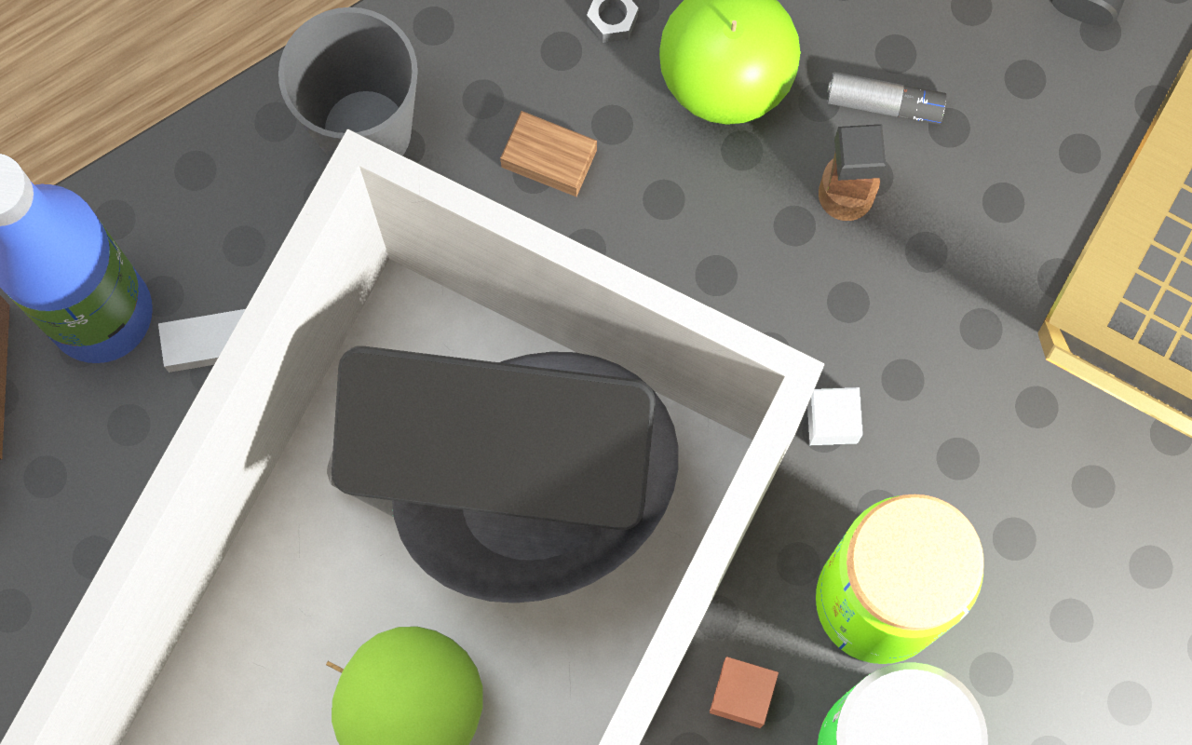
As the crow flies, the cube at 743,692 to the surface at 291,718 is 0.24 m.
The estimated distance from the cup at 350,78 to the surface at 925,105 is 0.32 m.
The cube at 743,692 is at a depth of 1.20 m.
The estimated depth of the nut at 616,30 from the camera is 1.30 m.
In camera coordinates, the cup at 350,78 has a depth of 1.29 m.
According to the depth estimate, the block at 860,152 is 1.21 m from the camera.
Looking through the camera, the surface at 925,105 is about 1.29 m away.
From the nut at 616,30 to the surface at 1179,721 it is 0.49 m.
